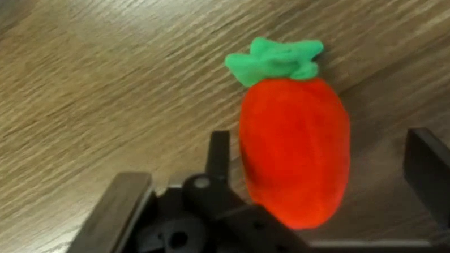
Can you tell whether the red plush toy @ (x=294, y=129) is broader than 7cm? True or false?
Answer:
false
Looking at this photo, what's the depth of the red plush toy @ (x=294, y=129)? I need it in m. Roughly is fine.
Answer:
0.15m
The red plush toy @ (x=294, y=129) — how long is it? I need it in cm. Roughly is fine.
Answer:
7cm
